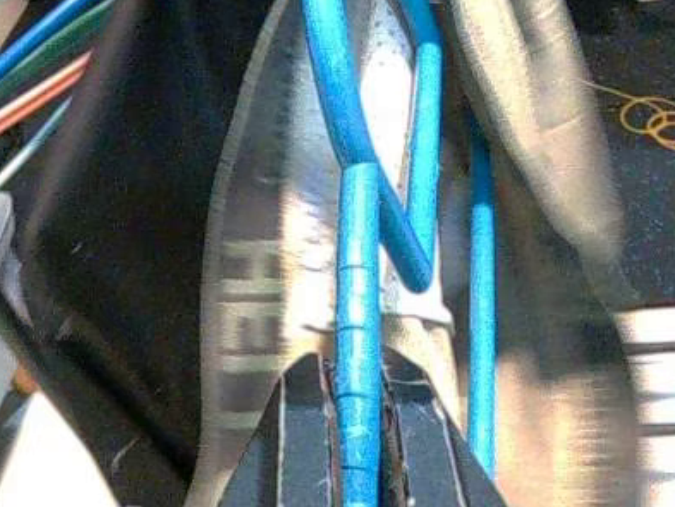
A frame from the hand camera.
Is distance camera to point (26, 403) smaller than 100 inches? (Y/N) Y
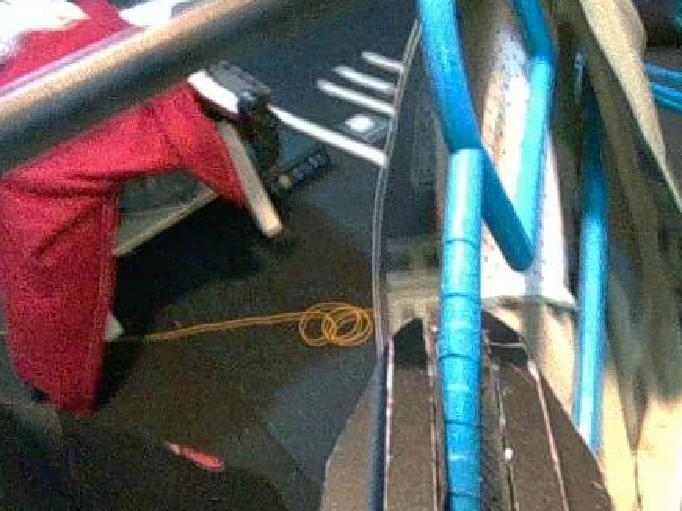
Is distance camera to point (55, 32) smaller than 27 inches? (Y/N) N
